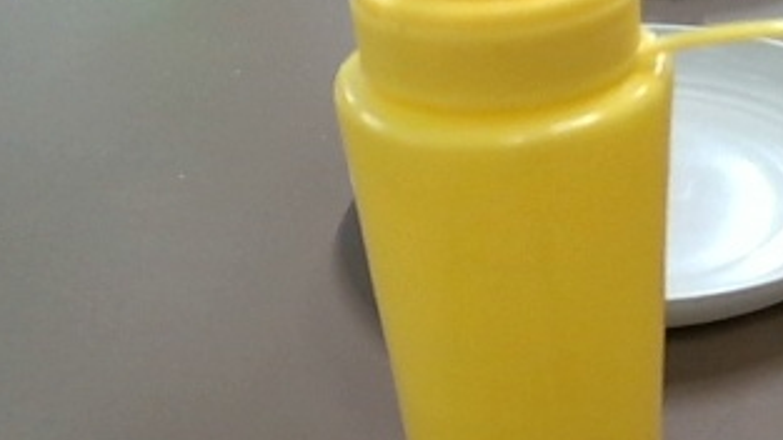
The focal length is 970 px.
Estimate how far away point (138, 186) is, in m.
0.388
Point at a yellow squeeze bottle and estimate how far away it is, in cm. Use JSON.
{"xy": [506, 86], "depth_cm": 11.6}
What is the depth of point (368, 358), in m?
0.297
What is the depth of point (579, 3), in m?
0.113
